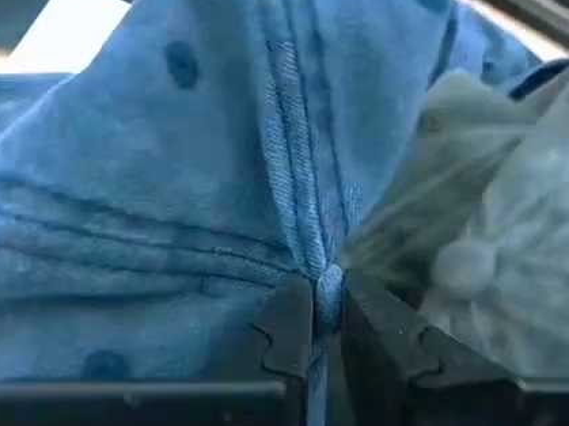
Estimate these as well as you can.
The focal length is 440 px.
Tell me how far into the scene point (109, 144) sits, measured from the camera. About 3.9in.
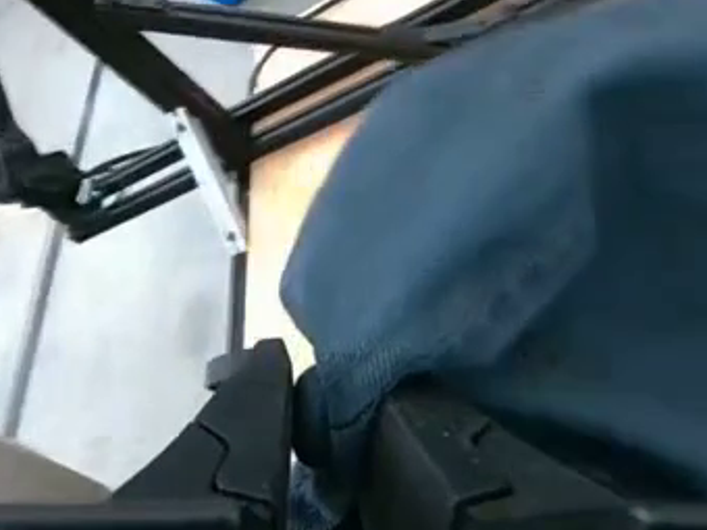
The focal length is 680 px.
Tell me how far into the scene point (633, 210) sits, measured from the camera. About 5.3in.
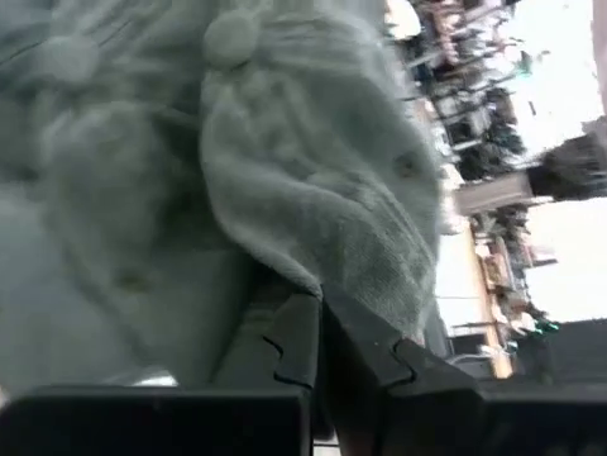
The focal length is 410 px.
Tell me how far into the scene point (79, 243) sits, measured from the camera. About 5.3in.
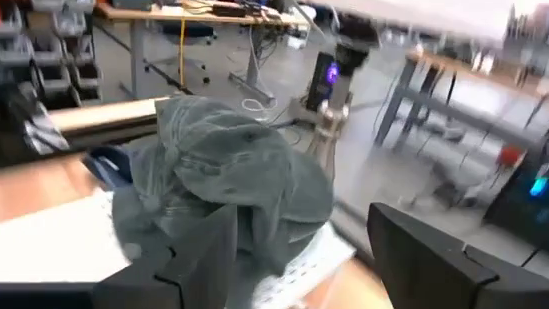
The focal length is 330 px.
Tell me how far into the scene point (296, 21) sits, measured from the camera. About 114.5in.
